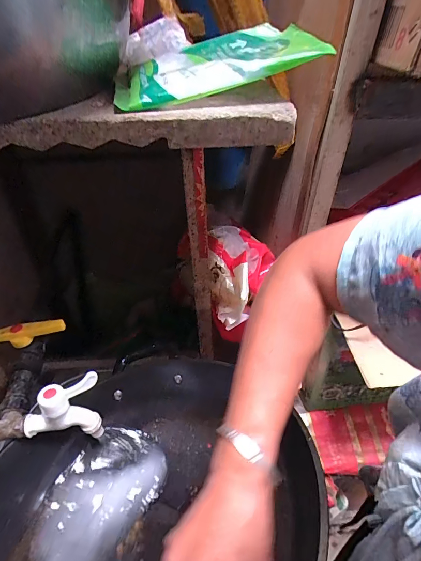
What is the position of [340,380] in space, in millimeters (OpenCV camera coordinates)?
(267, 205, 664)

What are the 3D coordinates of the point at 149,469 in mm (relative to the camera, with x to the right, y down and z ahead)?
(-78, 239, 410)

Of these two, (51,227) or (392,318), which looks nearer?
(392,318)

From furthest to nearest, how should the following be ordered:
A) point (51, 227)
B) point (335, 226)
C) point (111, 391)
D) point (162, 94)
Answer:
1. point (51, 227)
2. point (111, 391)
3. point (335, 226)
4. point (162, 94)

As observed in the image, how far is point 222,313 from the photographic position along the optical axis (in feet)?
1.865

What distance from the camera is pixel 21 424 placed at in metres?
0.377

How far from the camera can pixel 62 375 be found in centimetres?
63.2

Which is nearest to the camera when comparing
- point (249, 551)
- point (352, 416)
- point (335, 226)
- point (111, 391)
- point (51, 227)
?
point (249, 551)

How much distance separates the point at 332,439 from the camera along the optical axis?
67.7cm

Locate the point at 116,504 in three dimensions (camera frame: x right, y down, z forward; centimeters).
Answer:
(-11.1, 26.5, 38.2)

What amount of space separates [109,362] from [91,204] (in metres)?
0.408

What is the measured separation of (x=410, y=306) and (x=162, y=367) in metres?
0.322

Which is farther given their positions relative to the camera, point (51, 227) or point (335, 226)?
point (51, 227)

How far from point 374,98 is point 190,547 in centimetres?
45.8

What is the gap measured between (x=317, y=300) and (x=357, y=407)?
1.818 ft

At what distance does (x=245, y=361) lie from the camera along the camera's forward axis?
293 mm

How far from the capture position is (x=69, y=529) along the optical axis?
0.360 metres

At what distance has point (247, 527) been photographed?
0.769 feet

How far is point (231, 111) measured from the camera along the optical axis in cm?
26.2

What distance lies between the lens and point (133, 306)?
1008 millimetres

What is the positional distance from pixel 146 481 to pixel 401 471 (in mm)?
301

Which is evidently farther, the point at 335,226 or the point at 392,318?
the point at 335,226

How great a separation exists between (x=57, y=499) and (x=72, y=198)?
0.649m
